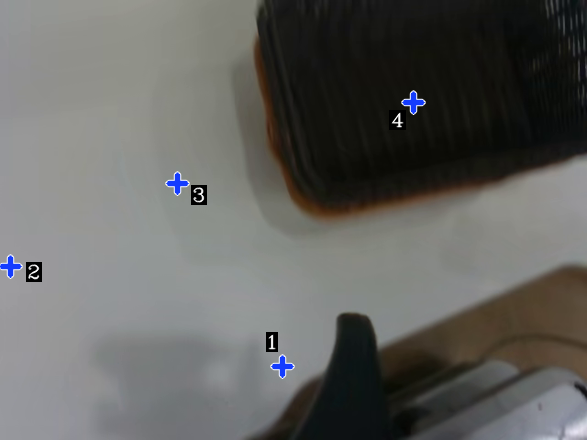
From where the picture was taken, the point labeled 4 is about sixty-one centimetres away.
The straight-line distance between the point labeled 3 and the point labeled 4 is twenty-seven centimetres.
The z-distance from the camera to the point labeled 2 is fifty-three centimetres.
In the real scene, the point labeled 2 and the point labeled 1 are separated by twenty-seven centimetres, point to point.
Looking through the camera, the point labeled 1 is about fifty-six centimetres away.
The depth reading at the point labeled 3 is fifty-seven centimetres.
